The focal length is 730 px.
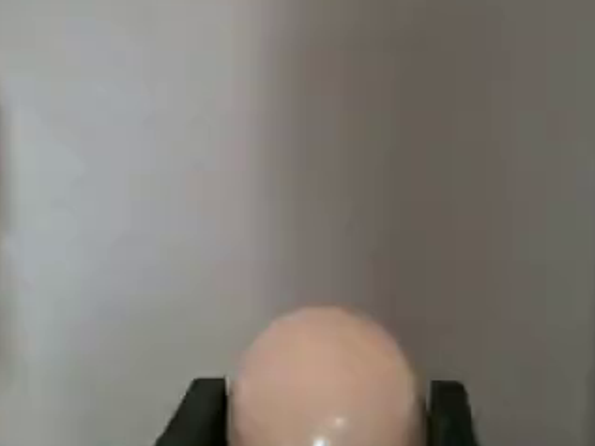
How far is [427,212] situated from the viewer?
30.7 centimetres

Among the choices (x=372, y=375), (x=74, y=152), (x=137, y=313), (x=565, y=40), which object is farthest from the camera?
(x=137, y=313)

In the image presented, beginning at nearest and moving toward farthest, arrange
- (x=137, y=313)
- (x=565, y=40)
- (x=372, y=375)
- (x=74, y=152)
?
(x=372, y=375)
(x=565, y=40)
(x=74, y=152)
(x=137, y=313)

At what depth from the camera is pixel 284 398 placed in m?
0.144

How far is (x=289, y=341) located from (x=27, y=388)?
22.5 centimetres

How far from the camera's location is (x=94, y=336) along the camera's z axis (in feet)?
1.082

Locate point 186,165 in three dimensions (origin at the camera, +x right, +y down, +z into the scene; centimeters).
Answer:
(-4.5, -2.4, 30.5)

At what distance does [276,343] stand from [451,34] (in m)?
0.177

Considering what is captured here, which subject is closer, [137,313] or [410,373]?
[410,373]

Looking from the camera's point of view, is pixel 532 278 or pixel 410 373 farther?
pixel 532 278

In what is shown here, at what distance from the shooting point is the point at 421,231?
1.017 feet

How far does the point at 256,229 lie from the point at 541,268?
0.125 meters

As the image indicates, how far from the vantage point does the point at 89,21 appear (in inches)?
11.34

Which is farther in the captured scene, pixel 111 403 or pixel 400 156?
pixel 111 403

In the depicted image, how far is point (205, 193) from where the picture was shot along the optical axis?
30.8 cm

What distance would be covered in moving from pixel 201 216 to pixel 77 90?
70 millimetres

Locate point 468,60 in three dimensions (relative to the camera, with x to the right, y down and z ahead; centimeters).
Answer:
(6.9, -6.6, 28.6)

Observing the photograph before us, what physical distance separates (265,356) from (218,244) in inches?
6.53

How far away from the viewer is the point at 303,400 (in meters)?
0.143

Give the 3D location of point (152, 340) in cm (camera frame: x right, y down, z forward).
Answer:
(-6.2, 5.1, 33.0)

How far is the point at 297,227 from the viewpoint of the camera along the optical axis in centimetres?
31.2

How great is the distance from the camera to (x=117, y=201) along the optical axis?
1.018 feet

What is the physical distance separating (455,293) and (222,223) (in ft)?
0.346
